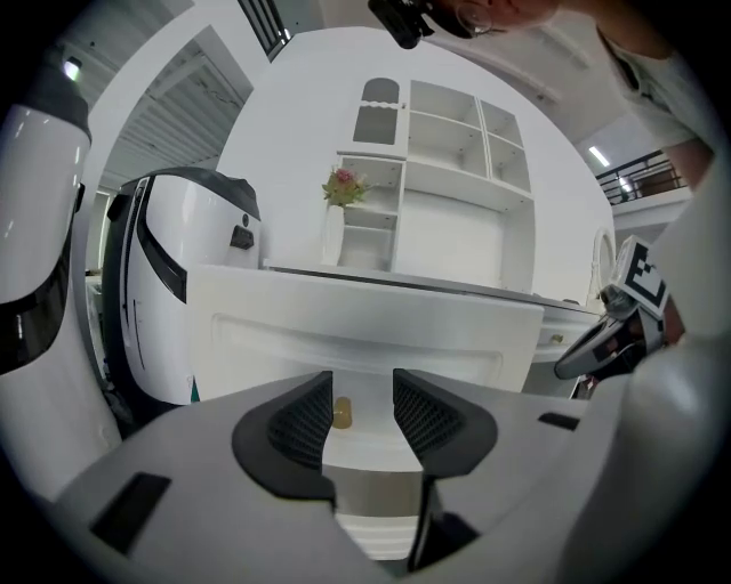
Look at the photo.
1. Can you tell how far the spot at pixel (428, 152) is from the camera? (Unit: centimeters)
It's about 81.5 centimeters away.
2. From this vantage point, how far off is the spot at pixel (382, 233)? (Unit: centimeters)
Somewhere near 87.7 centimeters.
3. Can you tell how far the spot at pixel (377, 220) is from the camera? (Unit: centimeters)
It's 72.5 centimeters away.
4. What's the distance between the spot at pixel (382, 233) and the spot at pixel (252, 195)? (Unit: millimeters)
648 millimeters or so.
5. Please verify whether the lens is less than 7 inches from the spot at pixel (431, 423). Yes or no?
yes
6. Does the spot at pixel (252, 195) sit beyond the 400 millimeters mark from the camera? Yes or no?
yes
